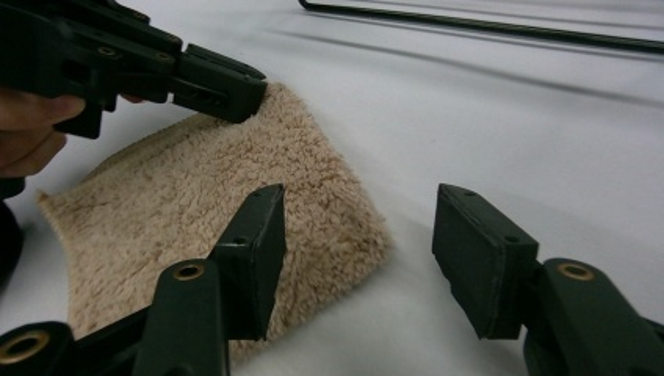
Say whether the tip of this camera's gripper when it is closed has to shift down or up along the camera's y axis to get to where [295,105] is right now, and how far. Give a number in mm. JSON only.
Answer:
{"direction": "up", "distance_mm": 46}

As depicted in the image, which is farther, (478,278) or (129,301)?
(129,301)

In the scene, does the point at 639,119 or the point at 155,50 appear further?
the point at 155,50

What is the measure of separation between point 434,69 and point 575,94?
0.06m

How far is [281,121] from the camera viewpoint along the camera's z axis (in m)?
0.16

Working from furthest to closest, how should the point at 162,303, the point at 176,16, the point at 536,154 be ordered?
1. the point at 176,16
2. the point at 536,154
3. the point at 162,303

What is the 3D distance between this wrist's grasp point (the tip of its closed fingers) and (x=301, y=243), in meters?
0.02

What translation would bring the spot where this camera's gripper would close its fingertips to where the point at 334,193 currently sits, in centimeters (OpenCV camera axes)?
(-0.8, -0.5, 0.7)

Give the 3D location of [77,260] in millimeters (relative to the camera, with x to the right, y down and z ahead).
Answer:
(-111, 32, 147)

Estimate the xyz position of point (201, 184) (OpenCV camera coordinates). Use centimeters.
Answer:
(-5.9, -0.2, 15.4)

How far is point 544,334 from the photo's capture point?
0.211 feet

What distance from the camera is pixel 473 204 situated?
0.08 meters

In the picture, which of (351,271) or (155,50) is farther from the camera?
(155,50)

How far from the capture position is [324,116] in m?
0.17

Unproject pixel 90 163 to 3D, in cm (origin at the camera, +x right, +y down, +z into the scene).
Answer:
(-15.6, -1.6, 21.9)

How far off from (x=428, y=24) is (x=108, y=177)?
18.9cm

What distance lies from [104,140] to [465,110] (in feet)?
0.75

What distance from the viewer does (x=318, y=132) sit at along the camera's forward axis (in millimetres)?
156

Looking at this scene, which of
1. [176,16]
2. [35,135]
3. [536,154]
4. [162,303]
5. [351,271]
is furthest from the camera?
[176,16]

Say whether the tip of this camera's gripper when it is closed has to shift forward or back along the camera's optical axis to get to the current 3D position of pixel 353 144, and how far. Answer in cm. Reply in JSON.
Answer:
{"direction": "forward", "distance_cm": 4.4}

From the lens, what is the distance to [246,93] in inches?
6.42

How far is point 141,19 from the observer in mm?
166

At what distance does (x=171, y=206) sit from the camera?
0.15m

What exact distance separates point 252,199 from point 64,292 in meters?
0.14

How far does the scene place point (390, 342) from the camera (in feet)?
0.36

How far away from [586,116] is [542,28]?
5.3 cm

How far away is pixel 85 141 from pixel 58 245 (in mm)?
82
